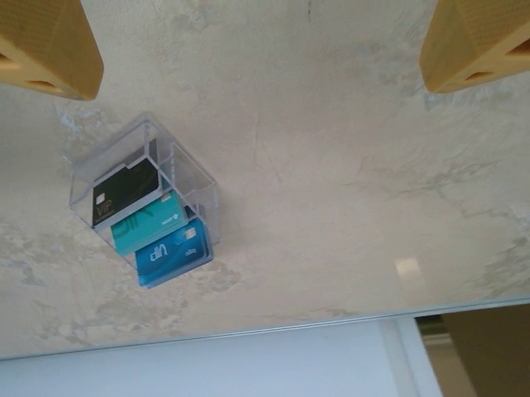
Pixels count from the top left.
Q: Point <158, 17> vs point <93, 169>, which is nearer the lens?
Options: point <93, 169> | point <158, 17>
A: point <158, 17>
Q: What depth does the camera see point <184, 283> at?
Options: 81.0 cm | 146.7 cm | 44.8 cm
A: 44.8 cm
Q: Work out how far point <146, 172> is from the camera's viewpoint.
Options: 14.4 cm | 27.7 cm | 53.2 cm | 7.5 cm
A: 27.7 cm
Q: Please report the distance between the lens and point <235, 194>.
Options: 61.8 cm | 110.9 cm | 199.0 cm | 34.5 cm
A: 34.5 cm
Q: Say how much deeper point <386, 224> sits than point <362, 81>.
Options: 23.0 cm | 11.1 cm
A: 11.1 cm
